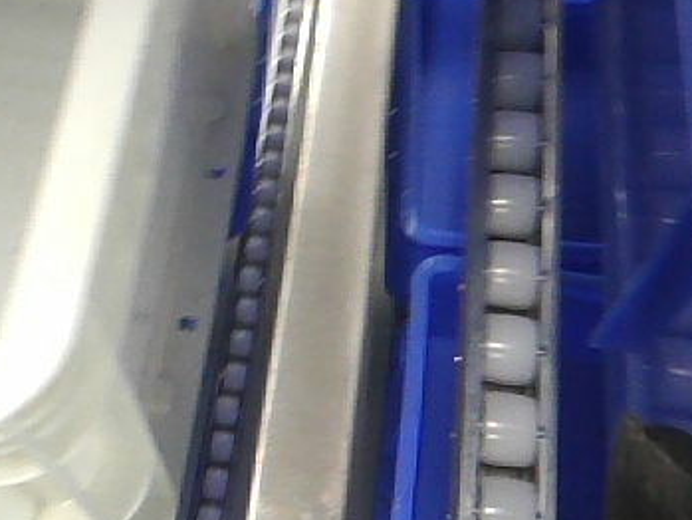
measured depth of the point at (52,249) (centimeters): 19.1
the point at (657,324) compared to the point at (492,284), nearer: point at (657,324)
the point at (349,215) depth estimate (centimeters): 42.5
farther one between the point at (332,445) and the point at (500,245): point at (500,245)
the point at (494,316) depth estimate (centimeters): 43.7
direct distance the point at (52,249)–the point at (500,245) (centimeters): 29.0
